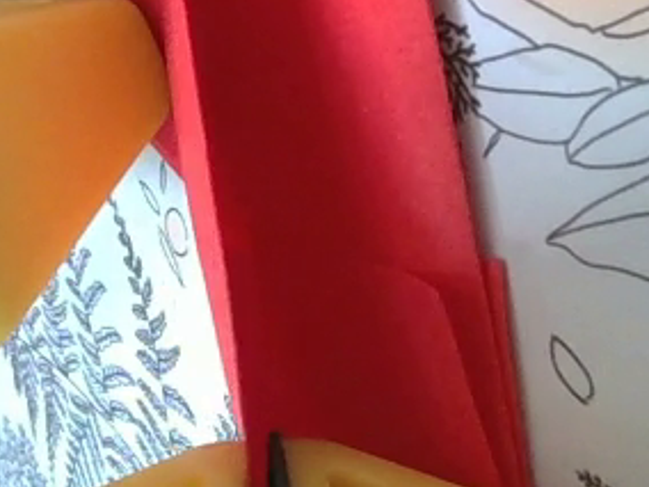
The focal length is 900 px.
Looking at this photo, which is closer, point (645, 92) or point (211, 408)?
point (645, 92)

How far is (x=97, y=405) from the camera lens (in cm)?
17.9

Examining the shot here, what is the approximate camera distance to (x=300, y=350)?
0.096 meters

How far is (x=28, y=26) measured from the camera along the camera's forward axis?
0.088m

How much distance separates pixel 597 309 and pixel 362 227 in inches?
0.97

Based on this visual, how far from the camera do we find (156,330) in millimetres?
147

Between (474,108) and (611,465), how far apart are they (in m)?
0.031

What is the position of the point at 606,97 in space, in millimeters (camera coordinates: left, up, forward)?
(-21, 11, 67)

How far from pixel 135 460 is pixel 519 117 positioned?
0.116m

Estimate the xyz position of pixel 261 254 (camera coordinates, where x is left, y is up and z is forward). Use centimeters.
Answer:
(0.7, -0.1, 9.8)

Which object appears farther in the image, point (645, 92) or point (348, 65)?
point (348, 65)

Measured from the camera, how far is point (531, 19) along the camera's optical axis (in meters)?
0.071

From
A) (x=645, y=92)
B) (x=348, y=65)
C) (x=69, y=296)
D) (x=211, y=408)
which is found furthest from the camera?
(x=69, y=296)

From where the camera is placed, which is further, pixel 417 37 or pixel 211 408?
pixel 211 408

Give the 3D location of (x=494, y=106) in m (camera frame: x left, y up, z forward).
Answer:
(-0.014, 0.012, 0.076)

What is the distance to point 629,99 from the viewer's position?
6.5 cm

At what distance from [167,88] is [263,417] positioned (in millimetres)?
39

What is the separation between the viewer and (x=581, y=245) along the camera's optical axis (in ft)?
0.236

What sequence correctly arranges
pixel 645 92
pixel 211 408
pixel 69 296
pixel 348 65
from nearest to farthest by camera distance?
pixel 645 92, pixel 348 65, pixel 211 408, pixel 69 296

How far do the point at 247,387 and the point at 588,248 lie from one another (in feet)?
0.134

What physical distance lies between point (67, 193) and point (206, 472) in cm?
3.3

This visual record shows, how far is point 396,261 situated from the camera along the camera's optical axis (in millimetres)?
86

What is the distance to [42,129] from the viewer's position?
3.57 inches
